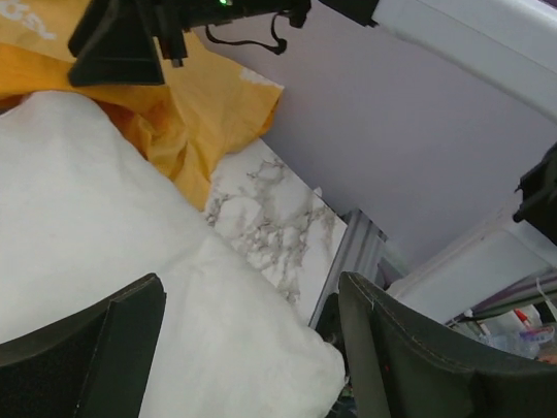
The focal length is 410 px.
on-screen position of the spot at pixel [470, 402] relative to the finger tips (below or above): below
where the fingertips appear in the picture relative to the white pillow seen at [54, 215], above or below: below
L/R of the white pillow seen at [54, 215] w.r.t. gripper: left
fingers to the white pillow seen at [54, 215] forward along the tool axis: 7 centimeters
